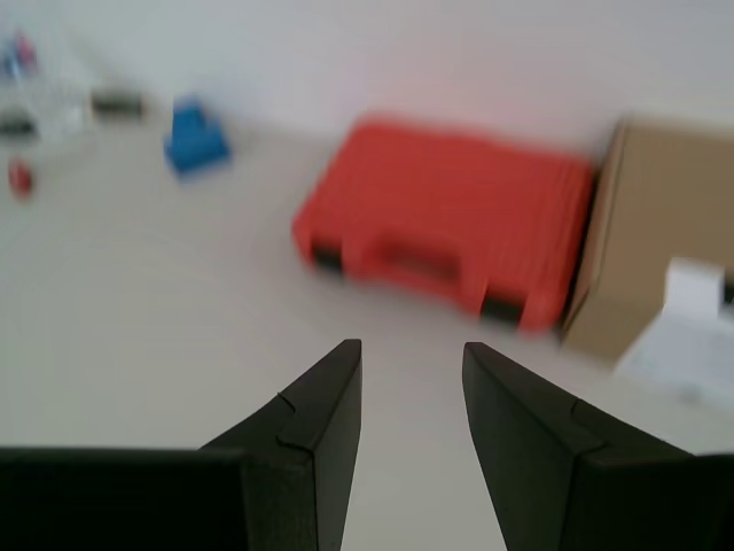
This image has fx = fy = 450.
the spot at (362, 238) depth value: 17.0 in
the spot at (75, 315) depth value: 19.5 in
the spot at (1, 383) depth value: 18.0 in
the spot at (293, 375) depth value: 16.9 in
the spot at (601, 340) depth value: 14.8 in
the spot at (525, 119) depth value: 18.5 in
